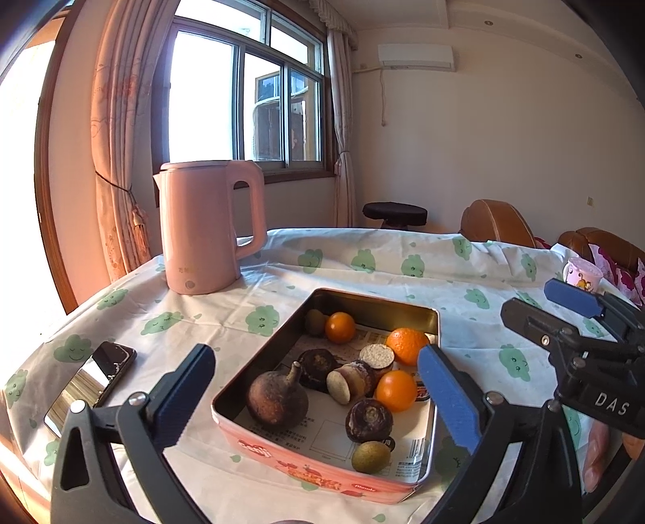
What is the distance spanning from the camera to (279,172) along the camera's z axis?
161.1 cm

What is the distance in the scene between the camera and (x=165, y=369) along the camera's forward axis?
0.22 meters

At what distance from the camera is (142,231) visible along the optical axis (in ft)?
2.41

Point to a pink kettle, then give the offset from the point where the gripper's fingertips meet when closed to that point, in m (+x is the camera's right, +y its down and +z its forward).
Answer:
[202,238], offset (-0.175, -0.093, 0.221)

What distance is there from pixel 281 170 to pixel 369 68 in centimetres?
168.4

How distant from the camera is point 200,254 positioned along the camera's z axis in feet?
1.17

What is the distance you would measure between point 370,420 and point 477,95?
9.266 ft

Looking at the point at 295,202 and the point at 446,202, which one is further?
the point at 446,202

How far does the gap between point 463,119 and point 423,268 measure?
2.38 m

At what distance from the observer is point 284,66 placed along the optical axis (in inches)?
55.27

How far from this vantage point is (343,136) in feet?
6.79

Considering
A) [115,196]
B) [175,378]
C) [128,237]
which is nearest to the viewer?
[175,378]

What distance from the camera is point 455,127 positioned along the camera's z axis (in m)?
1.82

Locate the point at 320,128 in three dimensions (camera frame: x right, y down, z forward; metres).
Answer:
(0.050, -1.403, 2.046)

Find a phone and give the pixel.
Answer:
[93,383]

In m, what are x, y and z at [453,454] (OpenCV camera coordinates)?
(0.109, 0.141, 0.133)

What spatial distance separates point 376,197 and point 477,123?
1.40m

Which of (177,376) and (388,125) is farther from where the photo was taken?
(388,125)

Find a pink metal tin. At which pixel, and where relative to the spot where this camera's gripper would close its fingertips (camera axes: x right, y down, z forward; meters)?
(375, 308), offset (0.069, 0.003, 0.146)

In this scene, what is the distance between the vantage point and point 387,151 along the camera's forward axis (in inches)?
88.53
